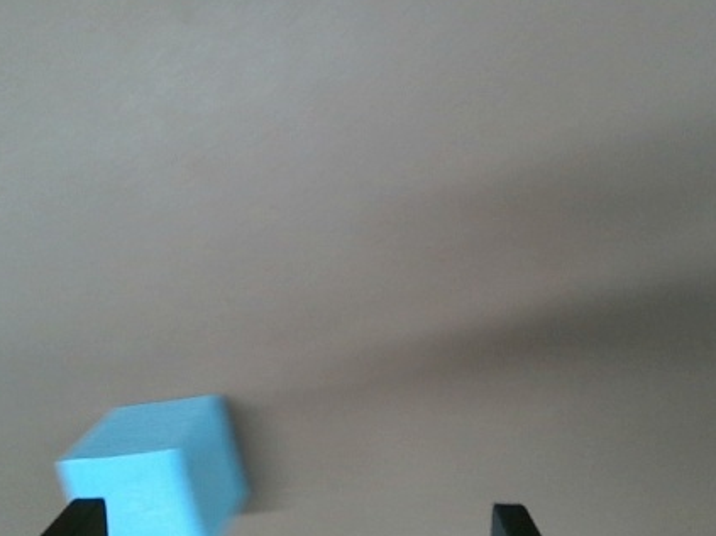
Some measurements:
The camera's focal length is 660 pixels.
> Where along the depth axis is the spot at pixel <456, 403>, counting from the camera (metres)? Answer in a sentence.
From the viewpoint of this photo, the spot at pixel <456, 403> is 0.323 metres away.
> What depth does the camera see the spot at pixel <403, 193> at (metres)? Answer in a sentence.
Looking through the camera, the spot at pixel <403, 193> is about 0.302 metres away.
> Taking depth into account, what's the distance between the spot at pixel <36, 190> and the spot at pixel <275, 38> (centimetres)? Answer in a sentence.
The actual distance between the spot at pixel <36, 190> and the spot at pixel <275, 38> is close to 14.3 centimetres.
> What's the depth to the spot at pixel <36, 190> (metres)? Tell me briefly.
The spot at pixel <36, 190> sits 0.324 metres from the camera.
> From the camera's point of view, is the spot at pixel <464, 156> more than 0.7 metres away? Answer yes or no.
no
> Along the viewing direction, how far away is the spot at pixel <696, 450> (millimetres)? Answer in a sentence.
Measured from the camera, the spot at pixel <696, 450> is 313 millimetres away.
